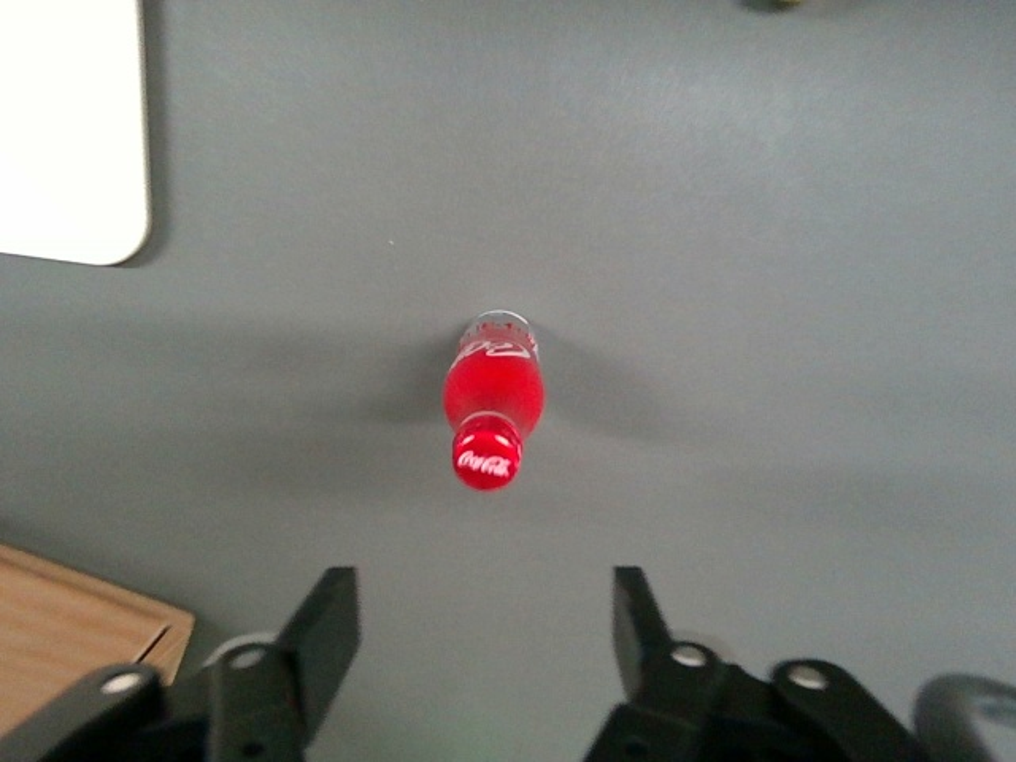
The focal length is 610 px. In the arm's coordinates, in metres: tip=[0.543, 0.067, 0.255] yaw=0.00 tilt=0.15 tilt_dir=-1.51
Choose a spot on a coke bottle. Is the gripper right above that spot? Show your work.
Coke bottle: at (492, 384)
Going straight down, the gripper lands at: (488, 460)
Gap right in the image: about 0.001 m
Gap up in the image: about 0.016 m
Image right, in the arm's axes = (cos(yaw), sin(yaw)) = (cos(0.00), sin(0.00)) = (1.000, 0.000)
Image up, in the arm's axes = (-sin(yaw), cos(yaw)) = (0.000, 1.000)
Move = gap right * image right + gap up * image up = 0.001 * (1.000, 0.000) + 0.016 * (0.000, 1.000) = (0.001, 0.016) m
Goal = tip + move = (0.543, 0.067) + (0.001, 0.016) = (0.544, 0.083) m
Length of the move = sqrt(0.001^2 + 0.016^2) = 0.016 m
Lined up (within 0.02 m)? 0.016 < 0.02, so yes
